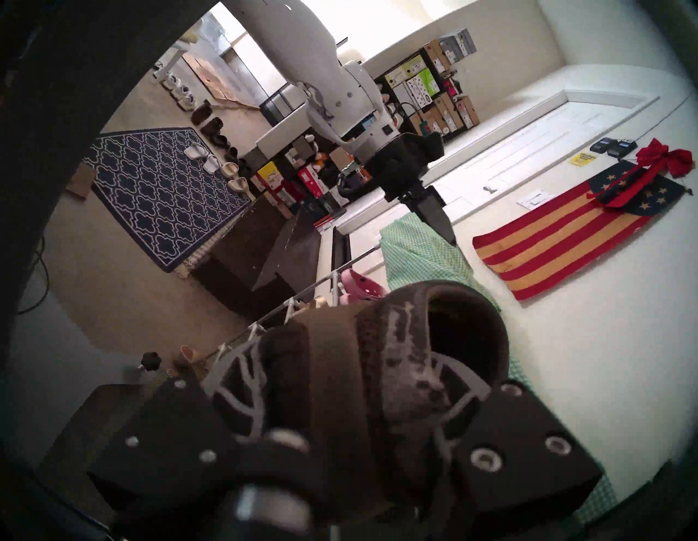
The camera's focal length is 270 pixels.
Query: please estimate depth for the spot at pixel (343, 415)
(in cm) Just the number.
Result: 7.4
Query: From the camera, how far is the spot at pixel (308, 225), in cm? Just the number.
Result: 204.7
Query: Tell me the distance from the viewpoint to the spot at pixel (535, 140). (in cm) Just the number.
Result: 148.0
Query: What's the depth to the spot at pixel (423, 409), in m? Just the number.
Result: 0.071
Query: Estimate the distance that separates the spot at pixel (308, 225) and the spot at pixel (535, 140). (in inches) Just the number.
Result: 64.9
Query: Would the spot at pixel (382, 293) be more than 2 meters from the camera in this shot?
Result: no
